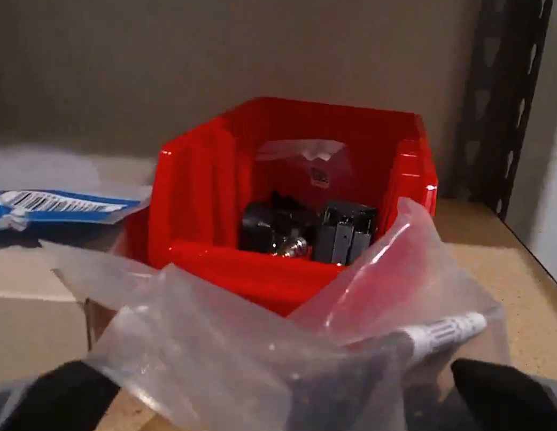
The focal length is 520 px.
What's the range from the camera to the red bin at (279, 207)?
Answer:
About 294 mm.
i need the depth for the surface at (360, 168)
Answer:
About 317 mm.
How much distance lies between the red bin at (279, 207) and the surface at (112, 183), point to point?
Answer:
About 95 mm.
